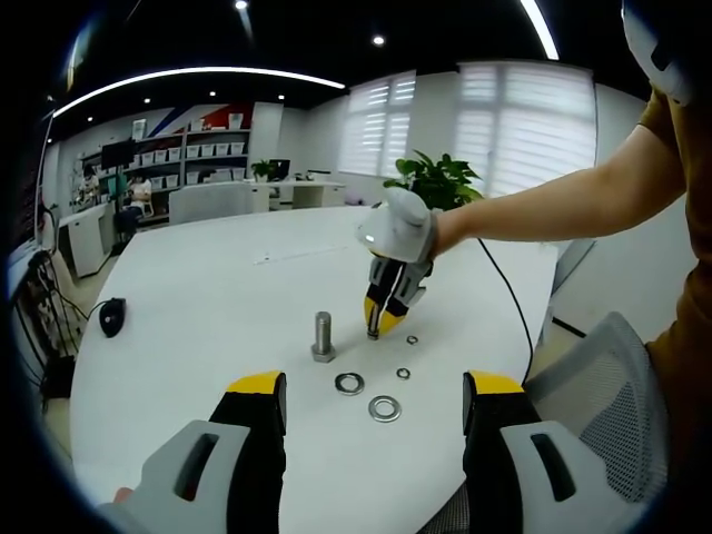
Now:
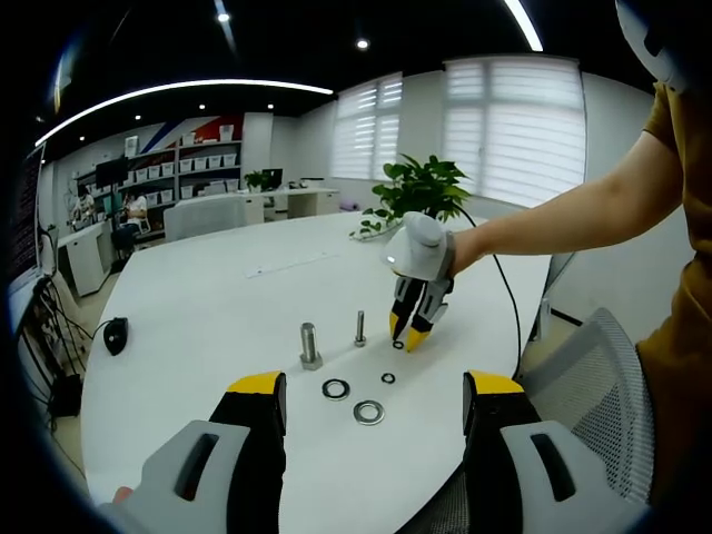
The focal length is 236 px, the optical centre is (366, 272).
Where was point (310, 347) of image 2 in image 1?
[325, 338]
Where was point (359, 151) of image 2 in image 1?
[368, 147]
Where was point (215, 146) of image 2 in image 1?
[223, 133]
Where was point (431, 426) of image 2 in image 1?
[447, 424]
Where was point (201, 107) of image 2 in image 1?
[212, 94]
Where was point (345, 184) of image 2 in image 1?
[352, 179]
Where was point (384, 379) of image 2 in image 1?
[399, 375]
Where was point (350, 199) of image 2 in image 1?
[356, 194]
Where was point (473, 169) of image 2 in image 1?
[483, 172]
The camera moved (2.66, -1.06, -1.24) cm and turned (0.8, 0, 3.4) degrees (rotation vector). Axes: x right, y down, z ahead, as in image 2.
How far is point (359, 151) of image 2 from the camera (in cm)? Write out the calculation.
In image 1: (368, 147)
Lens distortion: too large to triangulate
Estimated depth ≈ 334.2 cm
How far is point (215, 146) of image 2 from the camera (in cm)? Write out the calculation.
In image 1: (223, 133)
Lens distortion: too large to triangulate
Estimated depth ≈ 328.1 cm
